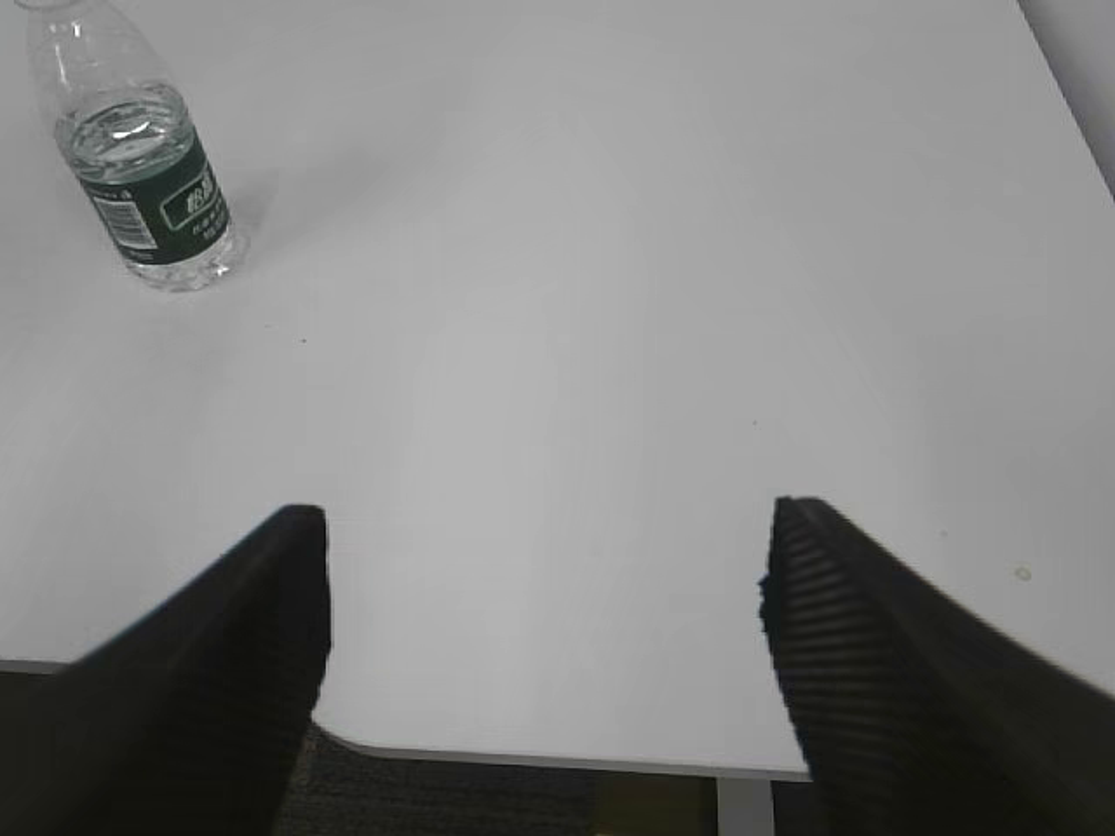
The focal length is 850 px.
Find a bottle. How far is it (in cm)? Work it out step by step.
Position in the image: (110, 100)
Edge pixels: (68, 164), (185, 106)
Size in pixels = sqrt((185 - 68)^2 + (164 - 106)^2) = 131 px
True size ≈ 5.7 cm
Distance from the camera = focal length * true size / size in pixels = 850 * 5.7 / 131 = 37.0 cm
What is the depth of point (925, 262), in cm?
47.5
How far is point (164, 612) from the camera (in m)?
0.09
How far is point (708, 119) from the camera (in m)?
0.55
